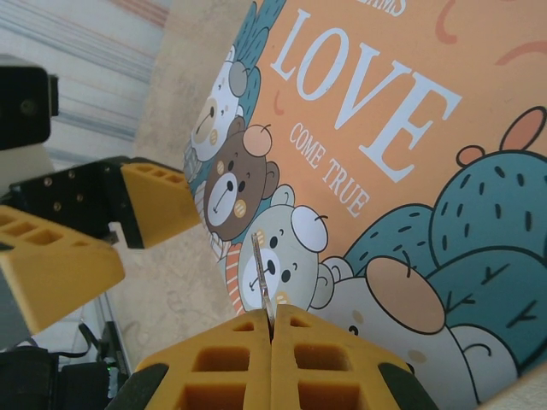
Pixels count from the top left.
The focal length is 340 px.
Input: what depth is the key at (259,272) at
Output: 11.6 cm.
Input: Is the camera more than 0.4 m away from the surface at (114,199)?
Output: Nope.
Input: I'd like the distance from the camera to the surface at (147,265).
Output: 44.0 cm.
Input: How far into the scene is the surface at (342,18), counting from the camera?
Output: 11.0 cm.
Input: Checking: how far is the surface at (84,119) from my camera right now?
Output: 61.0 cm.
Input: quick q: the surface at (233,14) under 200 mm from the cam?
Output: Nope.
